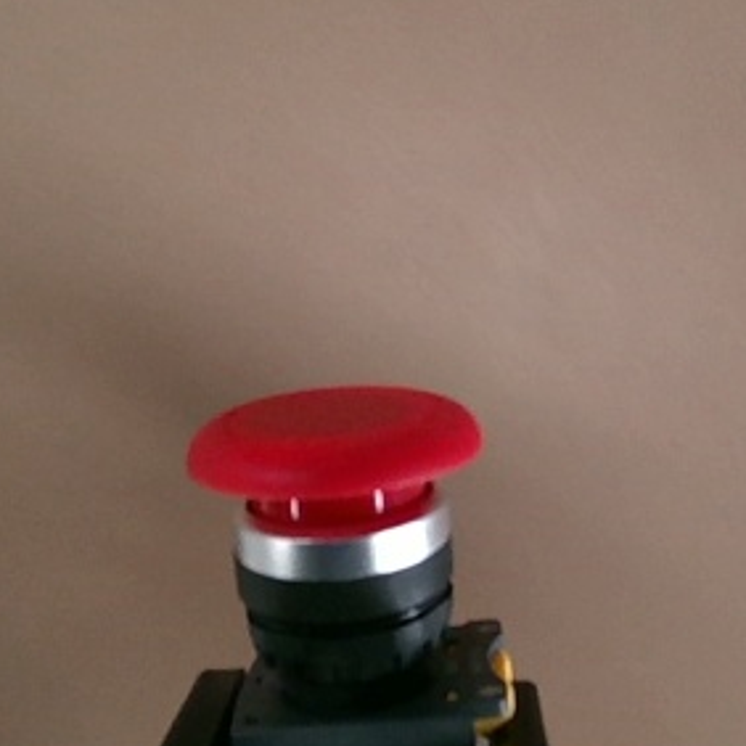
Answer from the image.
I'm curious how long the red cap at (334, 445) is.
Options: 3.1 inches | 0.8 inches | 0.4 inches | 1.5 inches

1.5 inches

